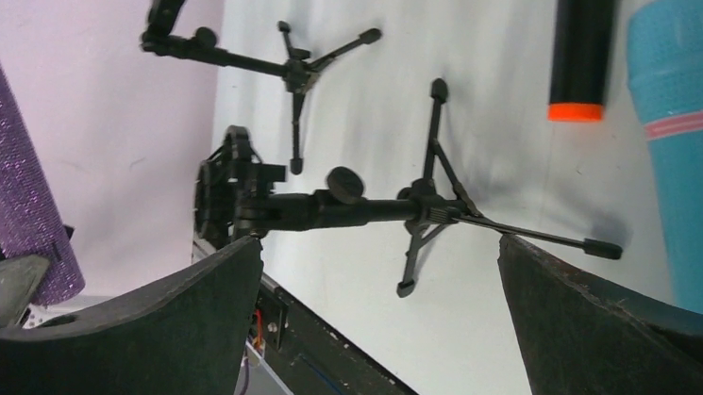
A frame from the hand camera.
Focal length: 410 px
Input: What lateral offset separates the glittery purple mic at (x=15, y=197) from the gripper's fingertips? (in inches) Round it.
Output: left by 10 in
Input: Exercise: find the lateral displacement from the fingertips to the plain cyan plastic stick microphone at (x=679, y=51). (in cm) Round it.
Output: right by 15 cm
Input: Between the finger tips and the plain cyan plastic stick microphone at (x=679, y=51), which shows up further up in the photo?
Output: the plain cyan plastic stick microphone at (x=679, y=51)
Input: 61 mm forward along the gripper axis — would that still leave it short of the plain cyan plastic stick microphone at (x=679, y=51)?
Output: yes
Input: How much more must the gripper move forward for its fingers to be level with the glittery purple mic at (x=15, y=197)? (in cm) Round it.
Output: 9 cm
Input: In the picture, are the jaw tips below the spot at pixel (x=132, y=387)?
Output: no
